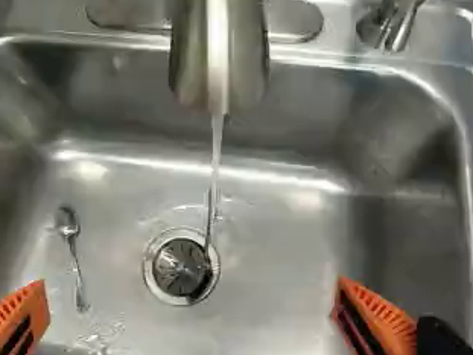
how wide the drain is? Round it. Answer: Probably around 0.11m.
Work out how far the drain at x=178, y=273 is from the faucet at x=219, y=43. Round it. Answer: The distance is about 0.41m.
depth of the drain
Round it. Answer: The drain sits about 0.53m away.
